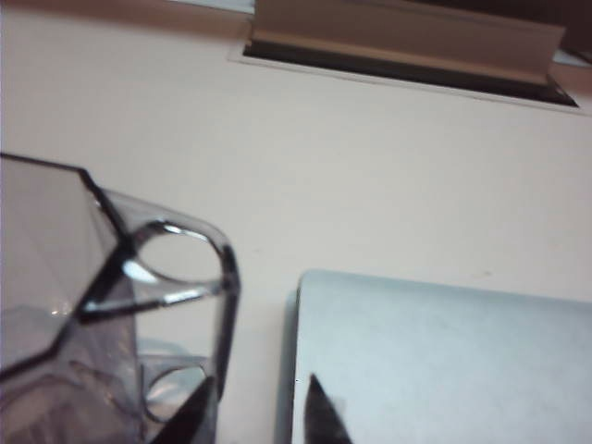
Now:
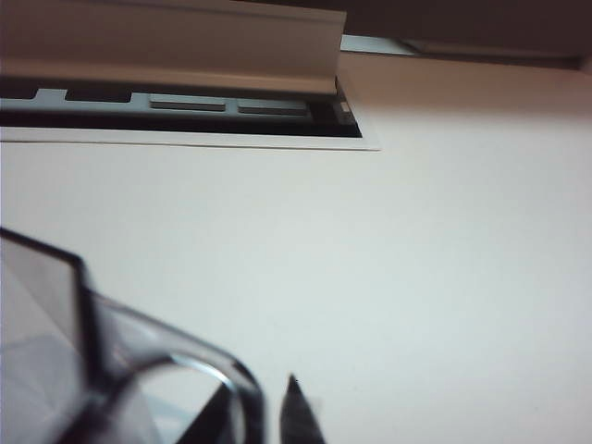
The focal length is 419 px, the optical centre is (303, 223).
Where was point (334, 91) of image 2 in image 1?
[546, 82]
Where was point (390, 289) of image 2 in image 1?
out of view
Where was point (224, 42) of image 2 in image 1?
[477, 42]
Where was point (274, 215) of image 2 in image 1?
[535, 135]
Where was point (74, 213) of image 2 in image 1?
[421, 118]
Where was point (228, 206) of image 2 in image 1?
[504, 127]
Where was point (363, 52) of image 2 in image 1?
[559, 63]
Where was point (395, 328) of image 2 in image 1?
out of view
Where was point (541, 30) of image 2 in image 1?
out of view
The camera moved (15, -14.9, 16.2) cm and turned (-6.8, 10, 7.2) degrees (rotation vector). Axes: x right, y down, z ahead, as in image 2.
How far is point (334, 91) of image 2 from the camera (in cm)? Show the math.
Same point in image 1: (546, 82)
Lens distortion: small
Without the rotation = (546, 82) rotated by (6.8, -10, -7.2) degrees = (444, 13)
Parallax in x = 444 - 334 = 110 px
Pixels from centre = 444 - 303 = 141 px
Depth = (focal length * move right - pixels from centre * move ahead) / parallax = (419 * 15 - 141 * 16.2) / 110 = (6285 - 2284.2) / 110 = 4000.8 / 110 = 36.4 cm
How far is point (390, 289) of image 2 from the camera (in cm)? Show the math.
Same point in image 1: out of view, so can't triangulate
Depth by eye ≈ 23.1 cm
